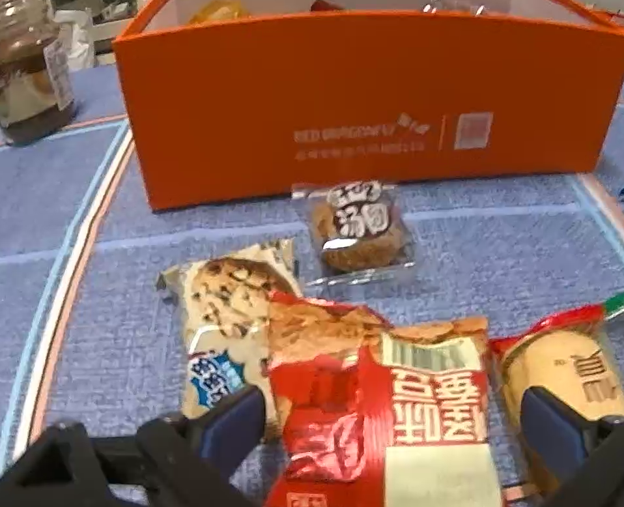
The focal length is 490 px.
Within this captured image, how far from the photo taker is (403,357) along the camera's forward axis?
15.1 cm

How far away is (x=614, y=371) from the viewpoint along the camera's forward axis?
5.69 inches

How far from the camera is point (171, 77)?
213 millimetres

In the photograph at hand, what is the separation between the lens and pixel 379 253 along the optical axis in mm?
207

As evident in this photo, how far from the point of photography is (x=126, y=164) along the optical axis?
0.310 m

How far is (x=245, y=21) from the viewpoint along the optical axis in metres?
0.198

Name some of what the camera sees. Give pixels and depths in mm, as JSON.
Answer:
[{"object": "red bag", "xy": [388, 416], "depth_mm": 133}, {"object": "orange box", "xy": [374, 96], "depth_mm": 229}]

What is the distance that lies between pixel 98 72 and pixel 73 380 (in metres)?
0.386

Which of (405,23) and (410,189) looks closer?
(405,23)

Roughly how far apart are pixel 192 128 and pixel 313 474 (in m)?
0.173

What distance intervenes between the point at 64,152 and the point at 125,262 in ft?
0.513

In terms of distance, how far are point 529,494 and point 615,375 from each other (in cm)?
5.3

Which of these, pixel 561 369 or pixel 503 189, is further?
pixel 503 189

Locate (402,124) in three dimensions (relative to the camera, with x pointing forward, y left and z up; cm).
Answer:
(24.1, -4.5, 6.7)

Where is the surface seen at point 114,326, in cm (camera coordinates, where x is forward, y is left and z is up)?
(20.9, 9.2, -3.2)

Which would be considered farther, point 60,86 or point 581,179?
point 60,86

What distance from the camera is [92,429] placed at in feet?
0.561

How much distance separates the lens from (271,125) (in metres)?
0.236
